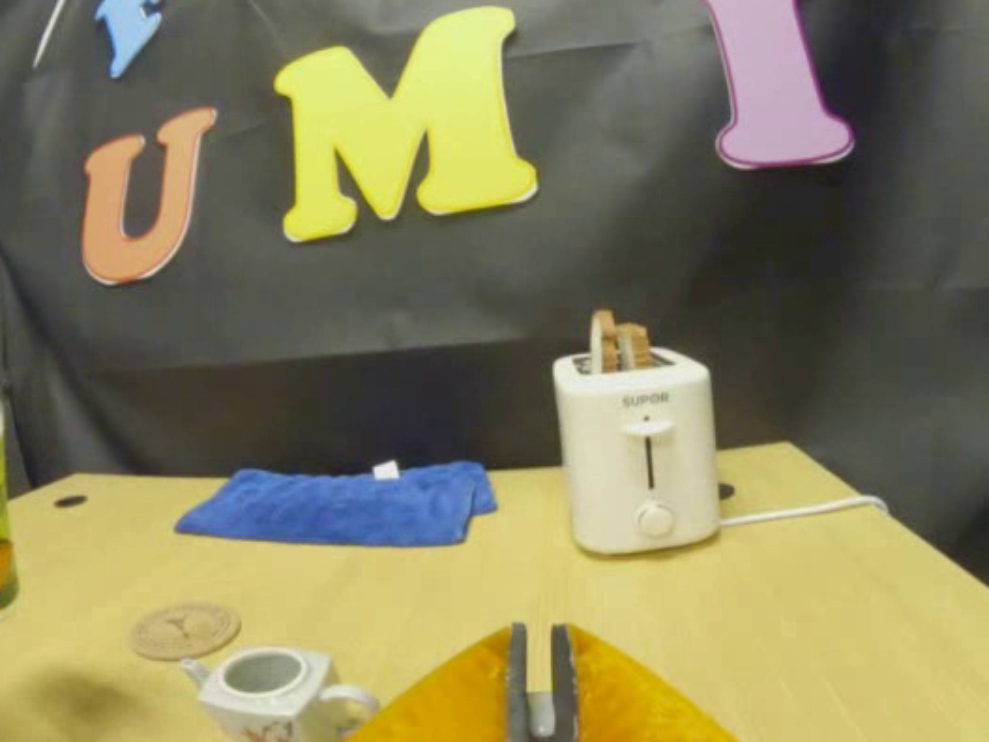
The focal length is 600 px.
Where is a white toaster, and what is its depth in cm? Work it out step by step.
Pixel: (637, 415)
Edges: (563, 457), (714, 442)
Size in pixels = √((714 - 563)² + (457 - 442)²) = 152 px
Physical size ≈ 12.0 cm
Depth = focal length × physical size / size in pixels = 600 × 12.0 / 152 = 47.4 cm
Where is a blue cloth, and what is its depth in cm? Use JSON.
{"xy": [295, 508], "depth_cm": 59.3}
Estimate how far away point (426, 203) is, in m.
0.698
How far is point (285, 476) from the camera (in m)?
0.701
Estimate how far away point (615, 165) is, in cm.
63.4
